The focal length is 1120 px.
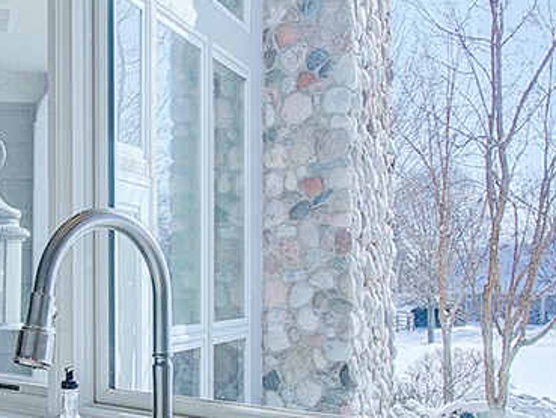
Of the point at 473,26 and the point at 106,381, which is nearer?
the point at 473,26

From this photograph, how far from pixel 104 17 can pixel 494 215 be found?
0.95 meters

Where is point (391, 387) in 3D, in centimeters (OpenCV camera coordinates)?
(17, 27, 168)

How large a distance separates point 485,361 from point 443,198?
0.25 meters

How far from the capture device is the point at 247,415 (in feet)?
5.92

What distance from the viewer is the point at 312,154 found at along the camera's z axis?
195cm

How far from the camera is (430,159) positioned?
168 centimetres

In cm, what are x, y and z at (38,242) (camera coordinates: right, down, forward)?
(-51, 7, 234)

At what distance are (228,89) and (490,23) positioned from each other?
705mm

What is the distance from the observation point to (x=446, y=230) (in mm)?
1638

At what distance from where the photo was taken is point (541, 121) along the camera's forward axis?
1.53 meters

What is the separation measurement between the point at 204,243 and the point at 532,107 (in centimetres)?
79

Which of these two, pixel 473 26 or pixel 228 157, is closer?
pixel 473 26

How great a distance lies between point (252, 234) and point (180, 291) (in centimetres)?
20

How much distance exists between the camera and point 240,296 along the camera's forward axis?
205 cm

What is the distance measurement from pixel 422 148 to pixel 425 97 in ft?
0.25

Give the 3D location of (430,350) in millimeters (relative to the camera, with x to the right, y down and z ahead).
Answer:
(216, 206, 1629)

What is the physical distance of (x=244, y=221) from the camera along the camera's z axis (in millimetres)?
2072

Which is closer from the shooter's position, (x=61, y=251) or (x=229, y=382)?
(x=61, y=251)

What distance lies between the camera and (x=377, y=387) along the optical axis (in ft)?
5.68

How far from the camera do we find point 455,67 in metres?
1.66
